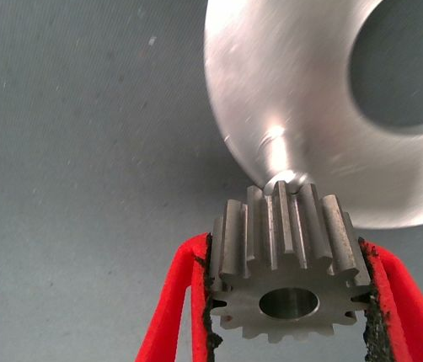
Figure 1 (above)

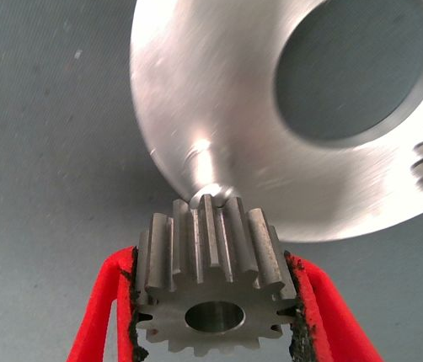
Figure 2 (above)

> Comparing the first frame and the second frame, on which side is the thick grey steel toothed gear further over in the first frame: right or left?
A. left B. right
B. right
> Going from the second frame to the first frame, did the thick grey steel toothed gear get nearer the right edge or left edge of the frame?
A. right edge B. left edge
A. right edge
